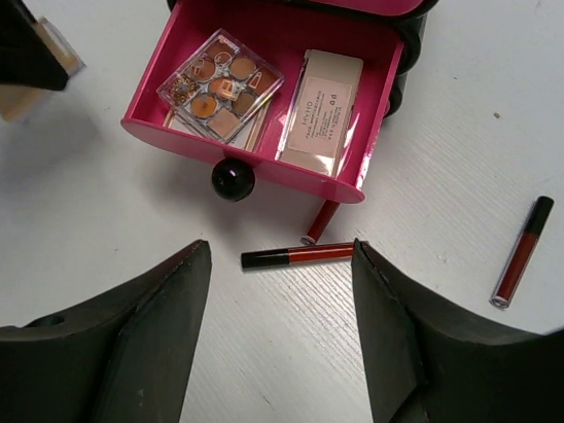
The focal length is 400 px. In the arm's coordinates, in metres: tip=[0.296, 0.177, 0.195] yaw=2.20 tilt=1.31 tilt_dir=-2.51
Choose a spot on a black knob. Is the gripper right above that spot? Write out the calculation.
Black knob: at (232, 178)
Where the gripper would land: (287, 323)
Gap right in the image: about -0.038 m
Gap up in the image: about 0.081 m
Image right, in the arm's axes = (cos(yaw), sin(yaw)) = (cos(2.20), sin(2.20)) = (-0.589, 0.808)
Image up, in the arm's axes = (-sin(yaw), cos(yaw)) = (-0.808, -0.589)
Move = gap right * image right + gap up * image up = -0.038 * (-0.589, 0.808) + 0.081 * (-0.808, -0.589) = (-0.043, -0.078) m
Target = tip + move = (0.296, 0.177) + (-0.043, -0.078) = (0.253, 0.099) m
Distance to move = sqrt((-0.043)^2 + (-0.078)^2) = 0.089 m
Lined up (within 0.02 m)? 0.089 >= 0.02, so no
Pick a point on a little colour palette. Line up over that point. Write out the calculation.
Little colour palette: at (220, 86)
Where the gripper would land: (287, 323)
Gap right in the image: about -0.052 m
Gap up in the image: about 0.155 m
Image right, in the arm's axes = (cos(yaw), sin(yaw)) = (cos(2.20), sin(2.20)) = (-0.589, 0.808)
Image up, in the arm's axes = (-sin(yaw), cos(yaw)) = (-0.808, -0.589)
Move = gap right * image right + gap up * image up = -0.052 * (-0.589, 0.808) + 0.155 * (-0.808, -0.589) = (-0.095, -0.133) m
Target = tip + move = (0.296, 0.177) + (-0.095, -0.133) = (0.201, 0.044) m
Distance to move = sqrt((-0.095)^2 + (-0.133)^2) = 0.163 m
Lined up before moving (within 0.02 m)? 0.163 >= 0.02, so no
